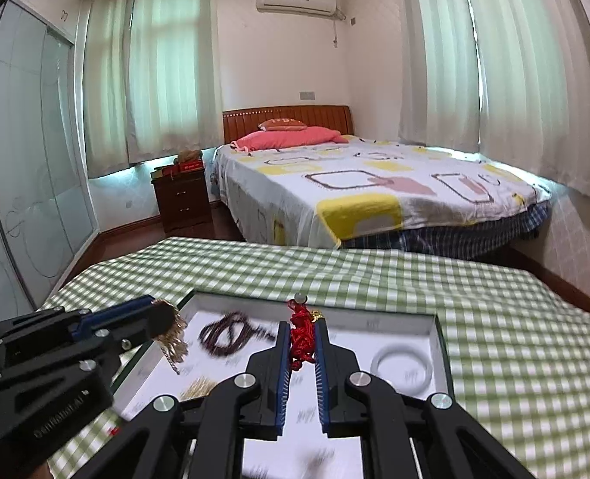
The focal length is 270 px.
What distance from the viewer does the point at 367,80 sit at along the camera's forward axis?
2.249 metres

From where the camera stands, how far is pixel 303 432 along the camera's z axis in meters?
0.189

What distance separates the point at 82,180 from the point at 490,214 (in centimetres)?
295.8

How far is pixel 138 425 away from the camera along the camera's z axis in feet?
0.161

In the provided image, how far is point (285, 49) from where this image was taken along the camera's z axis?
2202mm

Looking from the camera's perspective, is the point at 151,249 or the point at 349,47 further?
the point at 349,47

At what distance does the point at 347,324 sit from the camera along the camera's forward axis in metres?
0.305

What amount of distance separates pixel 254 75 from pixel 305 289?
253.5 cm

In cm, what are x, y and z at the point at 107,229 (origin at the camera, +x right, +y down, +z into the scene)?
(-187.4, -15.2, 217.0)

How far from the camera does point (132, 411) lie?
200mm

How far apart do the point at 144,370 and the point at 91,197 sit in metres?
2.581

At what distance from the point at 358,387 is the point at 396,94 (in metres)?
2.482

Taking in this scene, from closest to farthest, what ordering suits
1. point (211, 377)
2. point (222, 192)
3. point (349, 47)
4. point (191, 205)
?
point (211, 377)
point (222, 192)
point (191, 205)
point (349, 47)

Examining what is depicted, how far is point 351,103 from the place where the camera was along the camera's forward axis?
8.545ft

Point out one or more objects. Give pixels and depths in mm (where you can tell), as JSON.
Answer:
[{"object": "red tassel charm", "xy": [300, 342], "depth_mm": 115}, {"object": "checked cloth", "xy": [523, 356]}]

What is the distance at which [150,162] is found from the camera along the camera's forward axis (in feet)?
6.960

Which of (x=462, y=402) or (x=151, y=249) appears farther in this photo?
(x=151, y=249)

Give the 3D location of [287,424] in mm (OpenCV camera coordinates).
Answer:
(-8, 168, 198)
